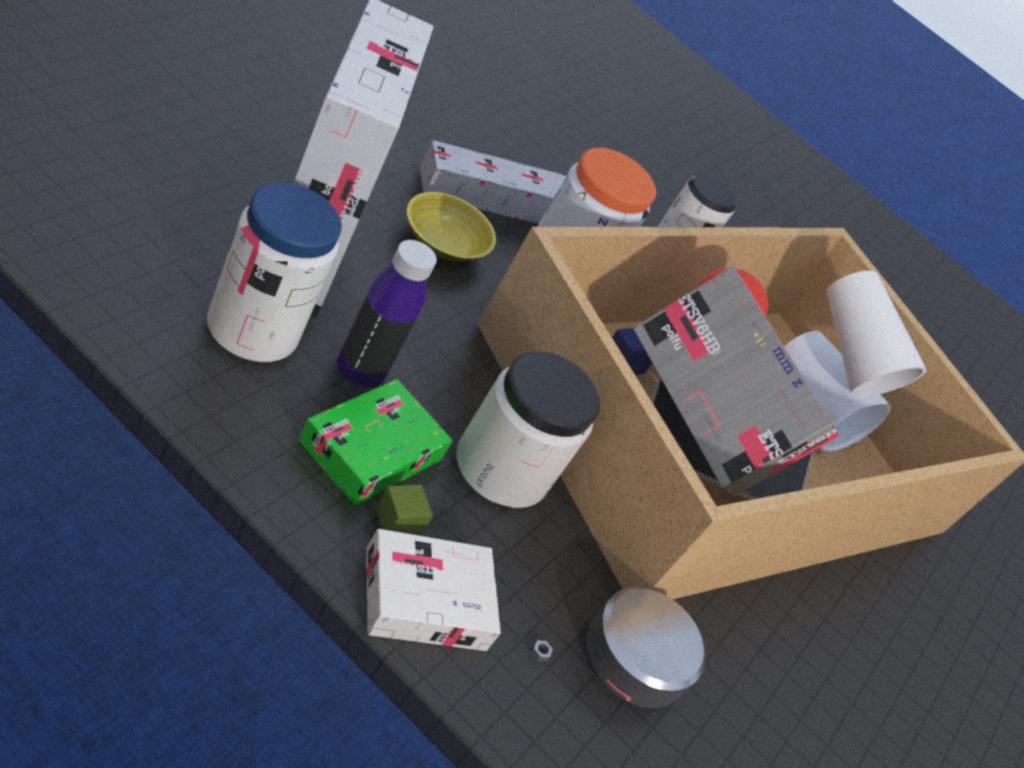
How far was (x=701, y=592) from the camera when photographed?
952mm

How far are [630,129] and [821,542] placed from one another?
625mm

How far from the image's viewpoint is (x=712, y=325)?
968 mm

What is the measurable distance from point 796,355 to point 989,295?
0.520m

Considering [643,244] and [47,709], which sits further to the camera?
[47,709]

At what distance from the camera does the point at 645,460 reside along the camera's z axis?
2.904 ft

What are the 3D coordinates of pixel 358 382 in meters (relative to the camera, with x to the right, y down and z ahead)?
(-0.123, -0.001, 0.943)

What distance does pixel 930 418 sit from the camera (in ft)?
3.706

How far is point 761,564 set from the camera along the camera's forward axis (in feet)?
3.160

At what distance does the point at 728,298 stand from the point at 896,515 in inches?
9.78

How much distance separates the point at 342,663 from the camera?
5.949ft

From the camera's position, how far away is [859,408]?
1089 millimetres

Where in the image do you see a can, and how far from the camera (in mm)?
[645, 647], 842 mm

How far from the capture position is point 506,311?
1018mm

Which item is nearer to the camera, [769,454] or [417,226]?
[769,454]

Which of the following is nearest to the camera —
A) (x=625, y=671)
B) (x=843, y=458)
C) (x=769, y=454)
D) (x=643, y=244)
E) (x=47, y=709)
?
(x=625, y=671)

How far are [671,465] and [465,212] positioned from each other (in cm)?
38.9

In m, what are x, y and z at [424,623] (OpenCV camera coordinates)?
(-0.059, 0.161, 0.790)
